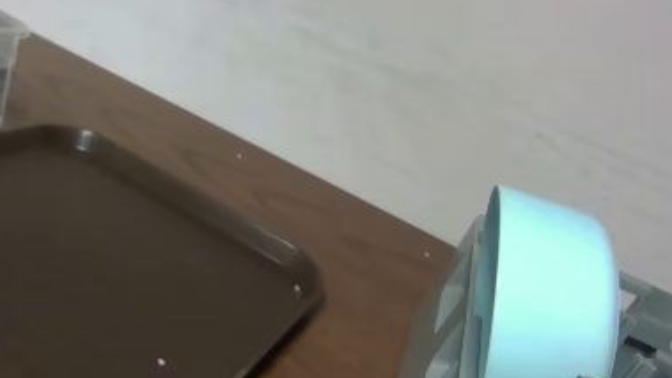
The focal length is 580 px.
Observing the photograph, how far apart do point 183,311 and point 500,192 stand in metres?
0.219

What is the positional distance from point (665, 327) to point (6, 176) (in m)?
0.514

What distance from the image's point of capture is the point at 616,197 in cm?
57.1

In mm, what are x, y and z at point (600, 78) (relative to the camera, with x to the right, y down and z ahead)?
(235, -98, 552)

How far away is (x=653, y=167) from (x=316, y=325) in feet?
1.145

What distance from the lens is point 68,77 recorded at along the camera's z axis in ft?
2.168

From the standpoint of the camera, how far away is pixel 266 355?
37.0 centimetres

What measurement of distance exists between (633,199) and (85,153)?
509 mm

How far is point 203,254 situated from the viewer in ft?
1.444

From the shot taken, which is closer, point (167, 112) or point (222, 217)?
point (222, 217)

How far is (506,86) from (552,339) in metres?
0.394

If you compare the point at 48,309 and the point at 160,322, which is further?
the point at 160,322

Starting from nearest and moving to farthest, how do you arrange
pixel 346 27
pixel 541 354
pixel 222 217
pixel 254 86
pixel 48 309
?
1. pixel 541 354
2. pixel 48 309
3. pixel 222 217
4. pixel 346 27
5. pixel 254 86

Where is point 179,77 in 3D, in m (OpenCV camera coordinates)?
(-0.192, -0.137, 0.697)

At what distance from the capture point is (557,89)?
1.856ft

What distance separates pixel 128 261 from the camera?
39.7 centimetres

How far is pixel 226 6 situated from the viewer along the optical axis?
0.653 meters

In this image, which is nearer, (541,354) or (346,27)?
(541,354)

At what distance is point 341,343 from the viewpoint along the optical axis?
414mm

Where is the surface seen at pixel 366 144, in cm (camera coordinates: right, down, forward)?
(3.1, -4.8, 64.0)

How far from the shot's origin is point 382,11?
600 mm

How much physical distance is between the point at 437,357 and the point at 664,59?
0.365 m

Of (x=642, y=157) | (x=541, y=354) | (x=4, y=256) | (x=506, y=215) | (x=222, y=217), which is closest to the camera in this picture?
(x=541, y=354)
